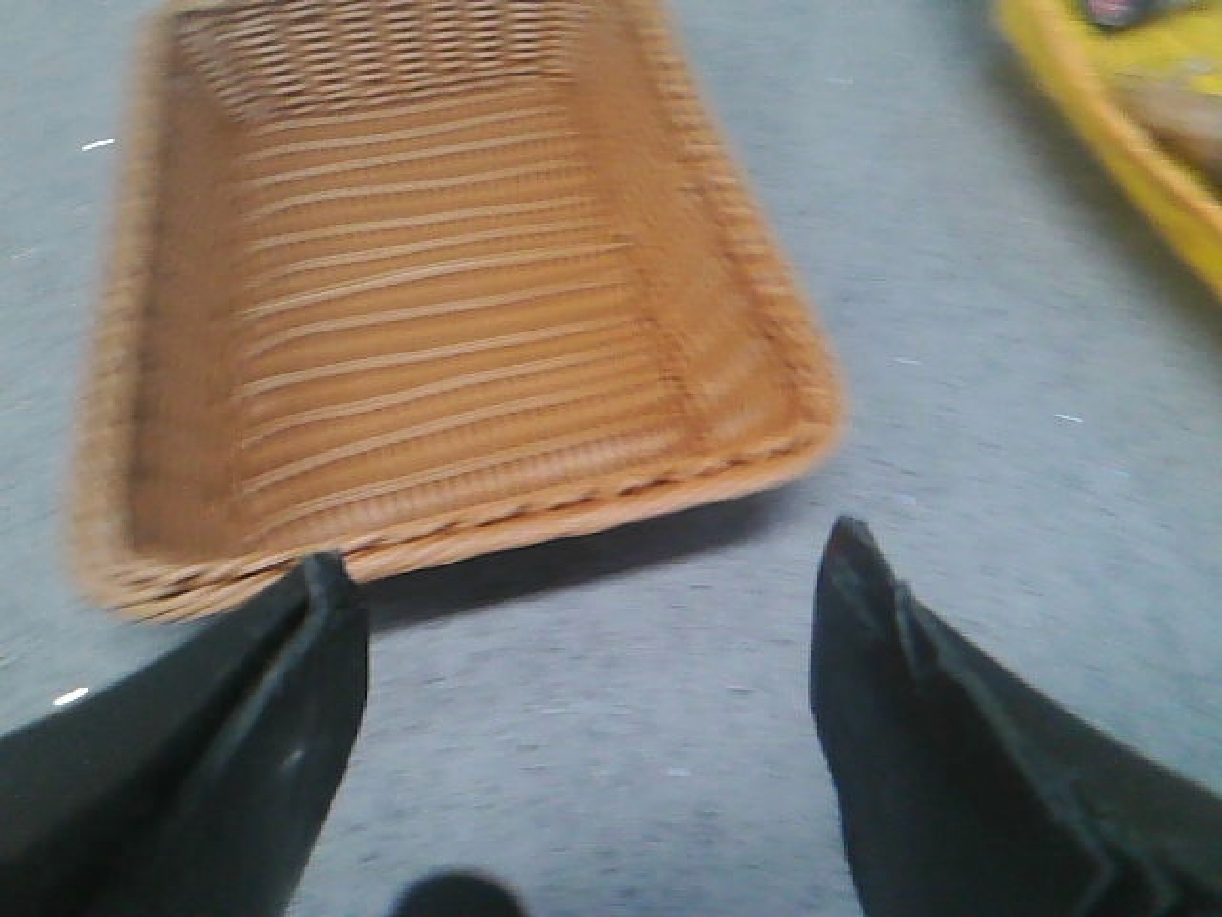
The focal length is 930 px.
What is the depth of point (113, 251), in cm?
35.1
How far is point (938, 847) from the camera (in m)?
0.084
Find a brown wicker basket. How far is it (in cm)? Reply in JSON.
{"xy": [451, 297], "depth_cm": 41.2}
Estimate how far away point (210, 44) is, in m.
0.465
